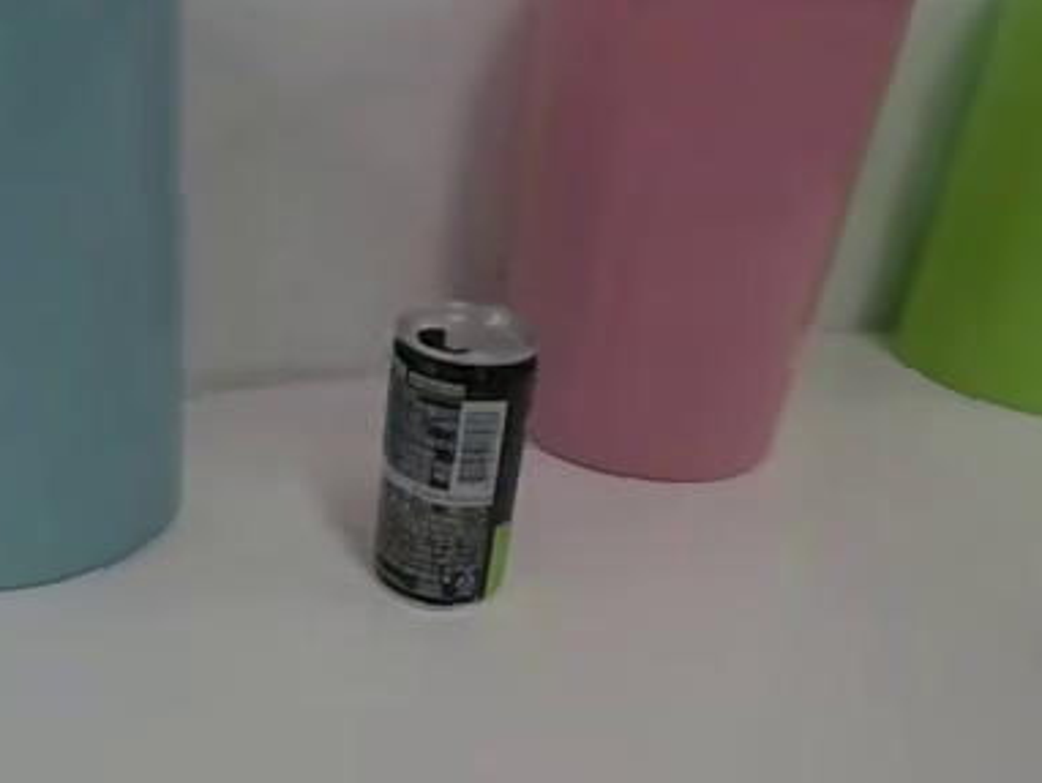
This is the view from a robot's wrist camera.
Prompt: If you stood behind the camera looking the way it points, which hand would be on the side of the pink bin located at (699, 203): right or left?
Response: right

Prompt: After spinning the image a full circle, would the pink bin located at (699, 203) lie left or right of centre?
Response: right

